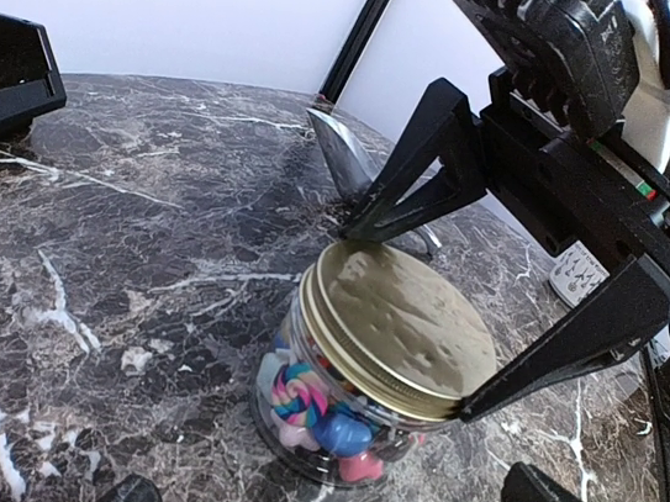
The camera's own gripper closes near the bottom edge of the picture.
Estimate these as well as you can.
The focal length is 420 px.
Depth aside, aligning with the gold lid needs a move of 22 mm to the right and 12 mm up.
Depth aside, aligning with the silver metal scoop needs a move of 23 mm to the right and 23 mm up.
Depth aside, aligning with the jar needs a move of 13 mm to the right and 12 mm up.
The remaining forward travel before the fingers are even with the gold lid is 62 mm.
